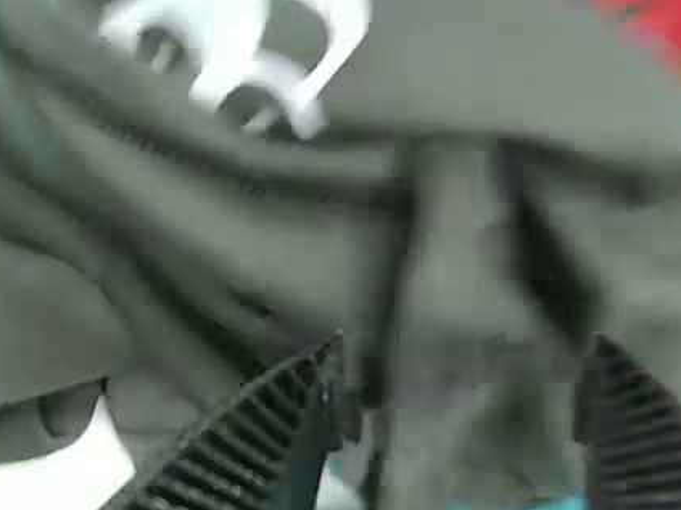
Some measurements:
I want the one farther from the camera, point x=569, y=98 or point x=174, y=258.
point x=174, y=258
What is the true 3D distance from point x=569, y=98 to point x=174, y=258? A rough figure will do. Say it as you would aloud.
three inches
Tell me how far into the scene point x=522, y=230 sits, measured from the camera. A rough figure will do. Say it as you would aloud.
five inches
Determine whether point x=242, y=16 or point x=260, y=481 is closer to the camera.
point x=260, y=481
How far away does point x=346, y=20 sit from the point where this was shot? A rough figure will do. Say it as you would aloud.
five inches
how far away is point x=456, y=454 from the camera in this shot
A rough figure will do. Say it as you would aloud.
six inches
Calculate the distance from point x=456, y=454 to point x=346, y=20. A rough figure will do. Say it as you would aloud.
three inches
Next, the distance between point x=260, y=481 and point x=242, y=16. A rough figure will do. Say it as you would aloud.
three inches
